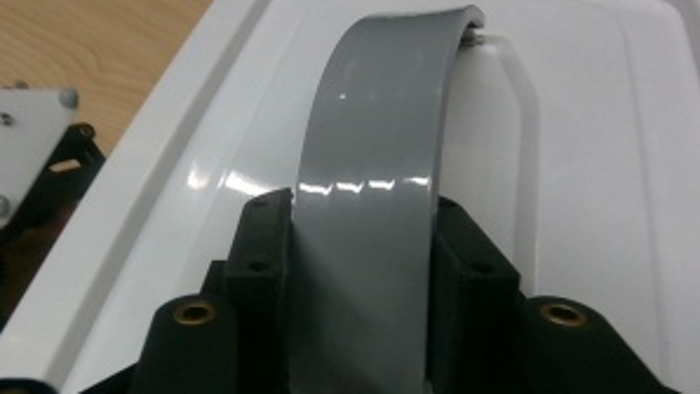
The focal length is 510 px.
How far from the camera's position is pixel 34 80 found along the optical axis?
37.1cm

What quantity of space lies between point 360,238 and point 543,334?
3.4 centimetres

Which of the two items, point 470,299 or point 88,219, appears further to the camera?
point 88,219

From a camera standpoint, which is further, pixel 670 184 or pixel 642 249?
pixel 670 184

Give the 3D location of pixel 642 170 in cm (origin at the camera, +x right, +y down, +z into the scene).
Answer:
(8.5, -0.8, 15.9)

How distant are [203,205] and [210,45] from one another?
7.4 cm

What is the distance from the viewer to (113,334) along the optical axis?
5.38 inches

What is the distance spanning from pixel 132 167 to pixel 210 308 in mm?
112

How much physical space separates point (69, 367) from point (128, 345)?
1.6 centimetres

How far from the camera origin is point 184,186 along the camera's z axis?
16.8cm

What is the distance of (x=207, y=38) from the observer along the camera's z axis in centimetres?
20.3

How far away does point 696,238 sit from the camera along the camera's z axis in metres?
0.142

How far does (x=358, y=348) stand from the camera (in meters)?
0.091

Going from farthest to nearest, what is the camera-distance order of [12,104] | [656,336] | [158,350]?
[12,104], [656,336], [158,350]

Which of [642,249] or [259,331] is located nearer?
[259,331]

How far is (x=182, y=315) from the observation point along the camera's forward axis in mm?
69

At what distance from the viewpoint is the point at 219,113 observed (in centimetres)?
18.7

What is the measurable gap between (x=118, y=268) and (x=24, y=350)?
1.31 inches

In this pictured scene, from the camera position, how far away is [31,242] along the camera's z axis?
0.250 metres

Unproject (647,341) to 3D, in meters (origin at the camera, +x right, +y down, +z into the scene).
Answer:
(0.061, 0.030, 0.110)

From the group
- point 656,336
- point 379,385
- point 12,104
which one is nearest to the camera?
point 379,385

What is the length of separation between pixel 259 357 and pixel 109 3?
17.54 inches

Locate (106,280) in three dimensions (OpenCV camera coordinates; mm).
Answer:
(-72, 25, 144)
